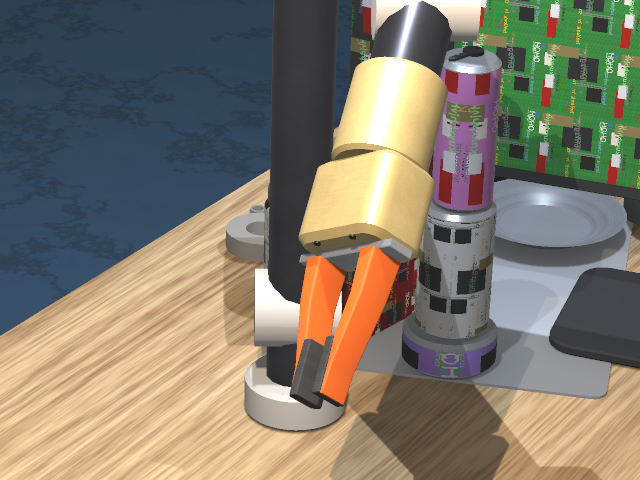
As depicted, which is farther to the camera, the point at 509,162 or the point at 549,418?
the point at 509,162

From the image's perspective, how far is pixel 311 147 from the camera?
5.479 ft

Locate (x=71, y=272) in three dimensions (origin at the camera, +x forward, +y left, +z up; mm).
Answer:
(3408, 401, -53)

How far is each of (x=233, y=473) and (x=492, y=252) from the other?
1.007 ft

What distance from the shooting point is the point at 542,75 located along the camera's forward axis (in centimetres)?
189.3

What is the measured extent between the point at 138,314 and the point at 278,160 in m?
0.34

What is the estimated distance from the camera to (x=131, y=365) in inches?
73.96

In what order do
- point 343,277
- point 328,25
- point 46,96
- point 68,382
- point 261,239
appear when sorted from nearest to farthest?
point 343,277 → point 328,25 → point 68,382 → point 261,239 → point 46,96

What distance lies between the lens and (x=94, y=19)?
4.45 m

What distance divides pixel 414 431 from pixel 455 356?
93 millimetres

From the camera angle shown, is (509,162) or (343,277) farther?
(509,162)

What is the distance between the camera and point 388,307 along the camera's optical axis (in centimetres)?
193.7

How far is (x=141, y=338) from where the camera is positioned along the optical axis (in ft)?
6.31

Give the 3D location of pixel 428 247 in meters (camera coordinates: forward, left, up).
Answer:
(1.826, -0.094, -0.006)

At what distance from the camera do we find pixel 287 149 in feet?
5.49

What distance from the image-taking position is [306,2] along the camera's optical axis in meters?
1.60

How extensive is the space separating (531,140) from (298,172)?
12.71 inches
